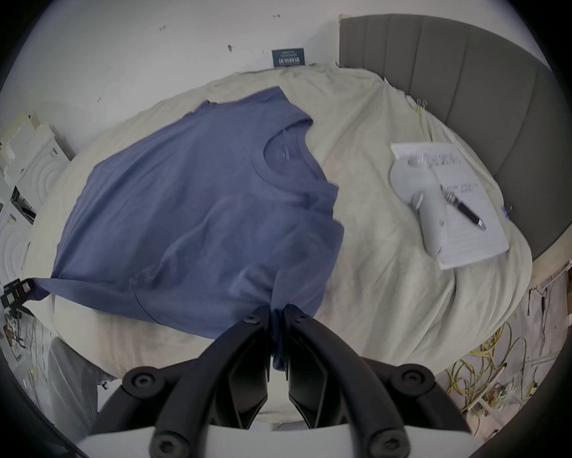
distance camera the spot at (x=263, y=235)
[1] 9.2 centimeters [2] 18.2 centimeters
2

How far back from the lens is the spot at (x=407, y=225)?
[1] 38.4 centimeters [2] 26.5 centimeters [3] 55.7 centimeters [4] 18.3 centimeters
4

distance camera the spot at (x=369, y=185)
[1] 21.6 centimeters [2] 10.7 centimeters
1

